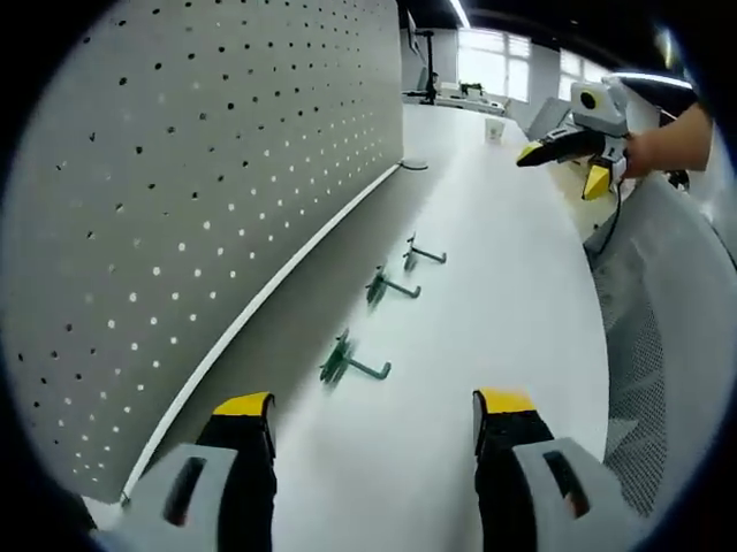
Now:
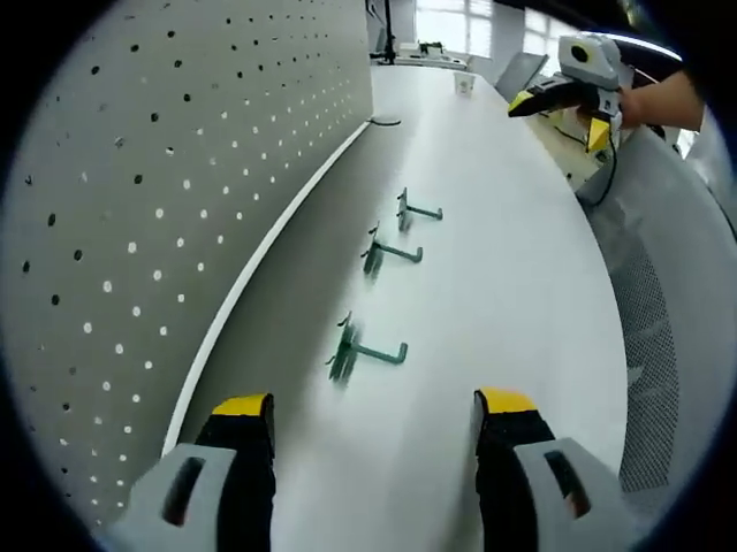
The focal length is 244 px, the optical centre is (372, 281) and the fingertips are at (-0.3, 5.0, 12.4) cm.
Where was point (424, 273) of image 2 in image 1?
[420, 306]
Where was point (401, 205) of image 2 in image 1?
[409, 247]
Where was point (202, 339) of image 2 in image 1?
[201, 359]
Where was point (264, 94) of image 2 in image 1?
[294, 129]
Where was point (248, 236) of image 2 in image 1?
[257, 275]
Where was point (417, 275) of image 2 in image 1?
[413, 308]
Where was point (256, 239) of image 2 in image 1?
[264, 279]
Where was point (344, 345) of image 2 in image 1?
[338, 356]
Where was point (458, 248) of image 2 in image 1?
[455, 289]
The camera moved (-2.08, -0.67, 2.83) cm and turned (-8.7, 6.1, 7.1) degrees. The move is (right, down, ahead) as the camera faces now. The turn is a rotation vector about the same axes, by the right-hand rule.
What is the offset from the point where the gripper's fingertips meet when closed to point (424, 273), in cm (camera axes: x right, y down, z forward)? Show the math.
Match in image 1: (420, 306)
Lens distortion: small
With the camera's turn undone = (420, 306) rotated by (8.7, -6.1, -7.1) degrees = (394, 264)
Shift in x = 394 - 424 = -30 px
Pixels from centre = 394 - 372 = 22 px
Depth = (focal length * move right - pixels from centre * move ahead) / shift = (244 * (-2.08) - 22 * 2.83) / (-30) = (-507.52 - 62.26) / (-30) = -569.78 / (-30) = 19.0 cm
Right of the camera = (x - centre x) * depth / focal length = (424 - 372) * 19.0 / 244 = 4.0 cm
Down from the camera = (y - centre y) * depth / focal length = (273 - 281) * 19.0 / 244 = -0.6 cm
Offset = (right, down, depth) - fingertips = (4.0, -0.6, 19.0) - (-0.3, 5.0, 12.4) = (4.3, -5.6, 6.6) cm
Between the fingers? no
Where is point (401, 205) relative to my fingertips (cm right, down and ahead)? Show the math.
Match in image 1: (409, 247)
Lens distortion: small
With the camera's turn undone = (409, 247) rotated by (8.7, -6.1, -7.1) degrees = (377, 206)
Shift in x = 377 - 401 = -24 px
Pixels from centre = 377 - 372 = 5 px
Depth = (focal length * move right - pixels from centre * move ahead) / shift = (244 * (-2.08) - 5 * 2.83) / (-24) = (-507.52 - 14.15) / (-24) = -521.67 / (-24) = 21.7 cm
Right of the camera: about 2.7 cm
Down from the camera: about -7.1 cm
Offset = (right, down, depth) - fingertips = (2.7, -7.1, 21.7) - (-0.3, 5.0, 12.4) = (3.0, -12.1, 9.3) cm
Between the fingers? no
